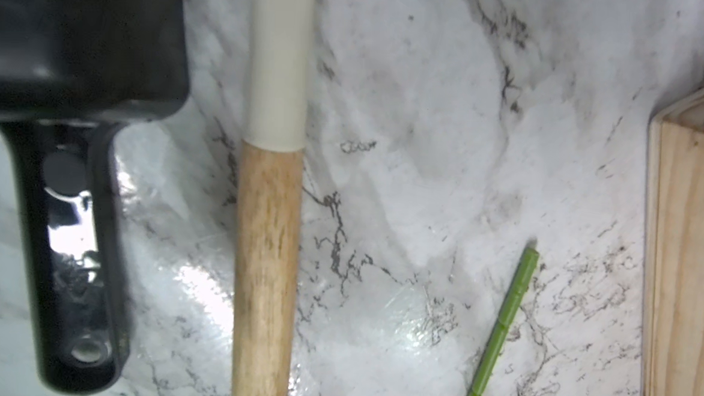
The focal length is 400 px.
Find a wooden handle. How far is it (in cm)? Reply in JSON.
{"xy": [267, 186], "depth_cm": 9.8}
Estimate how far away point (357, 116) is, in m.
0.112
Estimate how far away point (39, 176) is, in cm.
9.2
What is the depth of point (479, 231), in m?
0.143
